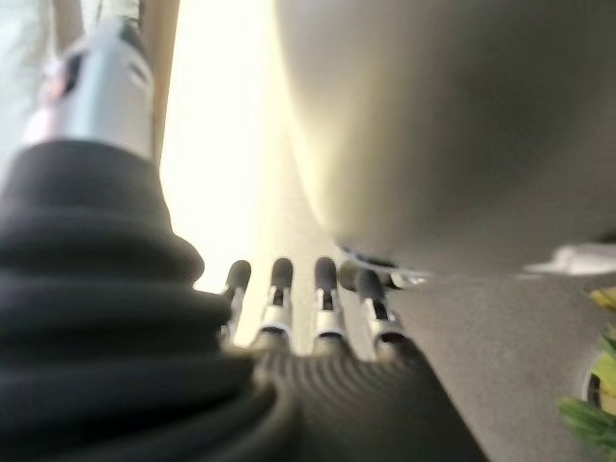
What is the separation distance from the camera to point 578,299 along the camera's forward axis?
615mm

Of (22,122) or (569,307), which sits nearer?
(22,122)

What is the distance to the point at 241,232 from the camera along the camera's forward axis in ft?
2.10

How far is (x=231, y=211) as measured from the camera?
64.6 cm

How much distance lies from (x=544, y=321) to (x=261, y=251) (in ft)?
1.92

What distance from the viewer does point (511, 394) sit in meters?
0.61

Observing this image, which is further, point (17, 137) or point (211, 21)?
point (211, 21)

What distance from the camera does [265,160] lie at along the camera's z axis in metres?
0.66

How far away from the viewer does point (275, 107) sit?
673 mm

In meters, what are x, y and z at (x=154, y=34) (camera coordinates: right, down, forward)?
(-0.295, -0.377, 0.535)

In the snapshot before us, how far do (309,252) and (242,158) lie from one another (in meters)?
0.27

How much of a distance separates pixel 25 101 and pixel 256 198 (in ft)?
1.33

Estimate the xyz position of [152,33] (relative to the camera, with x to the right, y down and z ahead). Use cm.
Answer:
(-29.6, -37.6, 53.1)

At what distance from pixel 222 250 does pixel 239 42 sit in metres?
0.50

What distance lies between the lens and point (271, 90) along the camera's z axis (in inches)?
26.69

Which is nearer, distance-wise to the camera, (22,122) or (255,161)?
(22,122)

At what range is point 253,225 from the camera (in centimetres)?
64.1

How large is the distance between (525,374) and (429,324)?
210 mm

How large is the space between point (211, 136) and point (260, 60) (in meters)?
0.21

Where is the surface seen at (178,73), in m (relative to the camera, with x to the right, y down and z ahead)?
(-0.292, -0.354, 0.634)

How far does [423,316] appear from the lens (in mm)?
614
